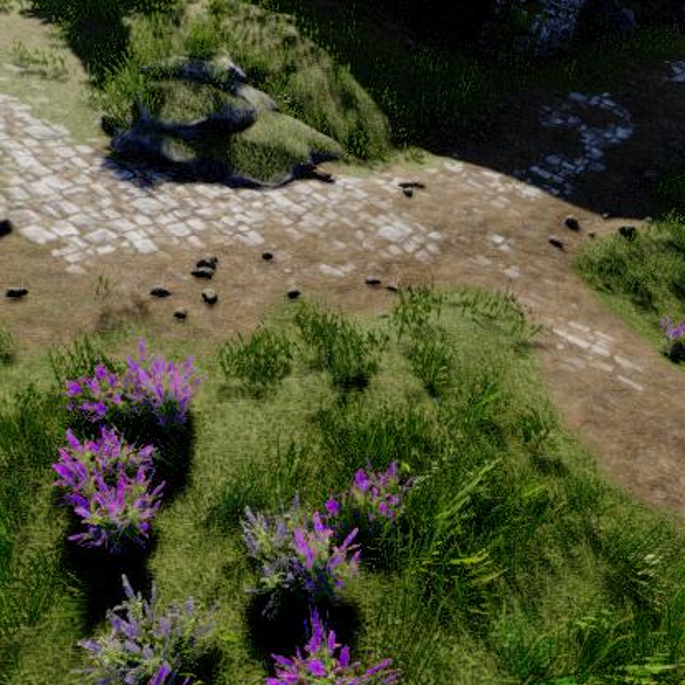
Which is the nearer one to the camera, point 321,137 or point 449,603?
point 449,603

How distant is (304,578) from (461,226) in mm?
7714

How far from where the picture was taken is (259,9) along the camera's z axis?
15724mm

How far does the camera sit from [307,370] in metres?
6.04

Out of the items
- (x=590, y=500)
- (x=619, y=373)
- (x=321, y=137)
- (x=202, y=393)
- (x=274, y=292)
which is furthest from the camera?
(x=321, y=137)

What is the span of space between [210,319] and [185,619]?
165 inches

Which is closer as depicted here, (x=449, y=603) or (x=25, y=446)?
(x=449, y=603)

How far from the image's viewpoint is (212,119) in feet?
32.3

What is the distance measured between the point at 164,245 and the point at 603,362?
249 inches

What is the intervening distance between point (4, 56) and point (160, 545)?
12.0 metres

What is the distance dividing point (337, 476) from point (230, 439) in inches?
43.2

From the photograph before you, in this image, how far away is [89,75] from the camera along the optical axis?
11748mm

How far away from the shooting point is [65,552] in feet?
13.4

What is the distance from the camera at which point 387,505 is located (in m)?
3.94

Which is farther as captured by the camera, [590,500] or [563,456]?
[563,456]

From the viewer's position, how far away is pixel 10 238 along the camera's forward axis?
730 centimetres

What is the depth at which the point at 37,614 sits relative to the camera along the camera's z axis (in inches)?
143

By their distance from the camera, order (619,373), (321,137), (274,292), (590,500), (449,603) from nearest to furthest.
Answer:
(449,603)
(590,500)
(619,373)
(274,292)
(321,137)

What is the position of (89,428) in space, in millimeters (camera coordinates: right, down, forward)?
(-2184, 764, 4880)

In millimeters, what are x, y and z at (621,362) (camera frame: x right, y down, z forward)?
(3800, 273, 6798)

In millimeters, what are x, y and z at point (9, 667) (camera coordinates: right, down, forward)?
(-2063, 2044, 3491)

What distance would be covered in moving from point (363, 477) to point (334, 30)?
48.0ft

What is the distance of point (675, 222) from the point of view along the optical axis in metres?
10.0
